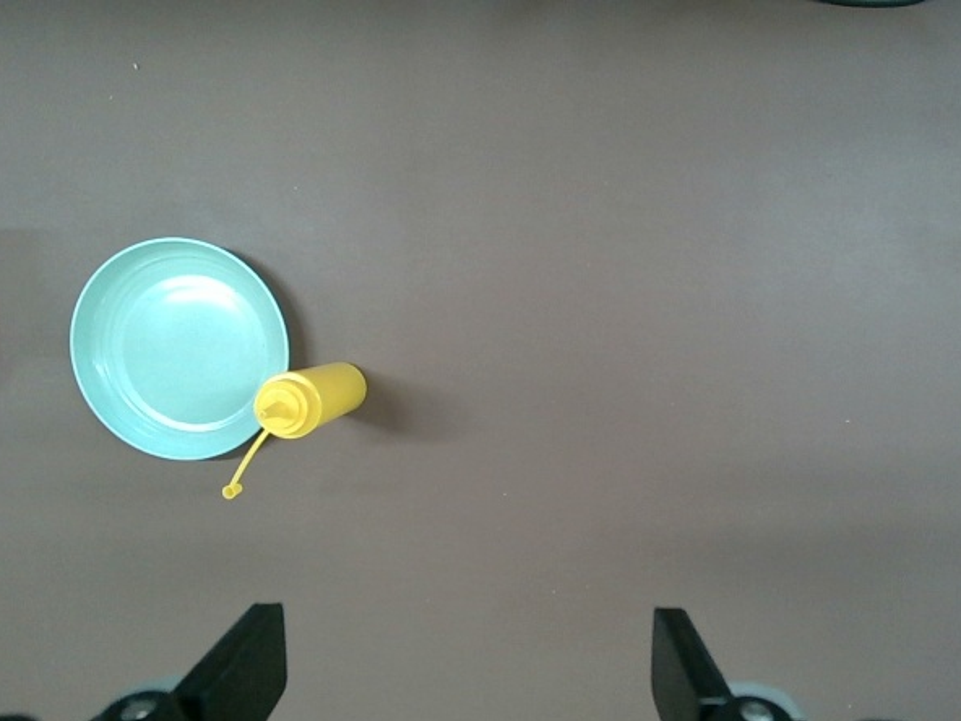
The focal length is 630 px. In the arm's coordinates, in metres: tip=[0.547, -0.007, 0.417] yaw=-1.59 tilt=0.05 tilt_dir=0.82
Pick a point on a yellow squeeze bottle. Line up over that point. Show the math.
Yellow squeeze bottle: pixel (296, 401)
Where the gripper would land: (516, 419)
Offset right in the picture ~ -0.147 m
Offset up in the picture ~ 0.032 m
Picture right, in the arm's axes = (cos(yaw), sin(yaw)) = (cos(-1.59), sin(-1.59)) = (-0.019, -1.000)
Picture up, in the arm's axes = (-sin(yaw), cos(yaw)) = (1.000, -0.019)
Move = offset right * picture right + offset up * picture up = -0.147 * (-0.019, -1.000) + 0.032 * (1.000, -0.019) = (0.035, 0.146) m
Goal = tip + move = (0.547, -0.007) + (0.035, 0.146) = (0.582, 0.139) m
Distance to move = sqrt(0.035**2 + 0.146**2) = 0.150 m
Lined up already (within 0.02 m)? 0.150 >= 0.02, so no
